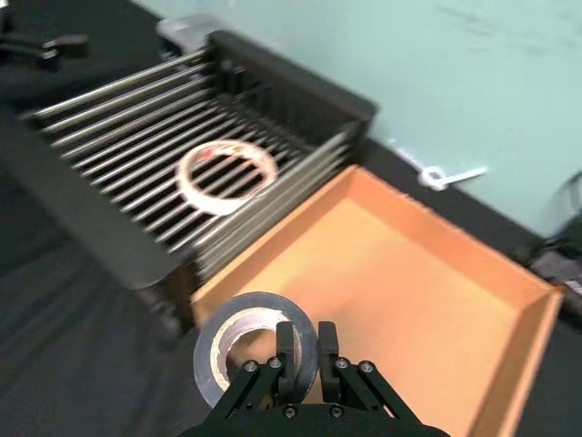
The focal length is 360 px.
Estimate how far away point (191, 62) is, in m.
0.385
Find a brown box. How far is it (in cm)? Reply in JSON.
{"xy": [409, 274], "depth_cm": 31.8}
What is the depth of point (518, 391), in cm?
22.1
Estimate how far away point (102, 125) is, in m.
0.339
